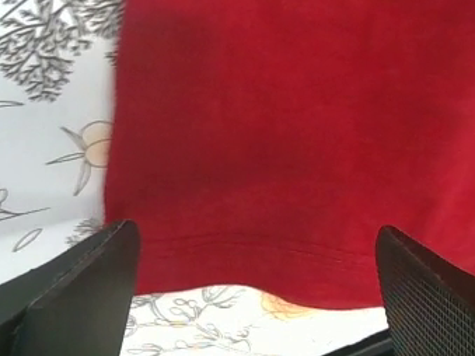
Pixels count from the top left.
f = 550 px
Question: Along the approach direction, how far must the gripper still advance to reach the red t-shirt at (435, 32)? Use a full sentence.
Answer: The axial distance from the jaws to the red t-shirt at (435, 32) is 46 mm.

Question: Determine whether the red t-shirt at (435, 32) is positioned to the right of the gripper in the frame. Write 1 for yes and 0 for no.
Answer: 1

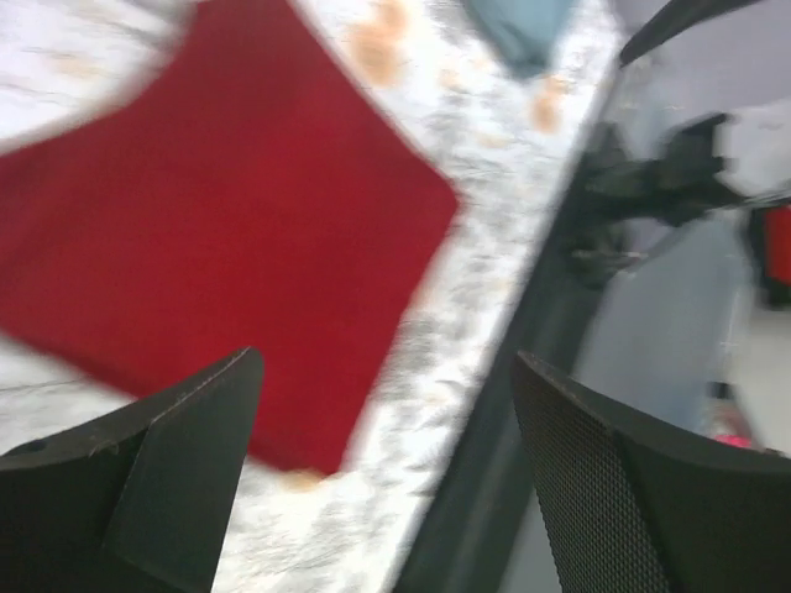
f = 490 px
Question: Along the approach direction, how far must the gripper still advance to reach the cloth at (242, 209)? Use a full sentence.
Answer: The axial distance from the jaws to the cloth at (242, 209) is 122 mm.

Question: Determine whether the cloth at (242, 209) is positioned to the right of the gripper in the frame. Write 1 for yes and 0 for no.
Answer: 0

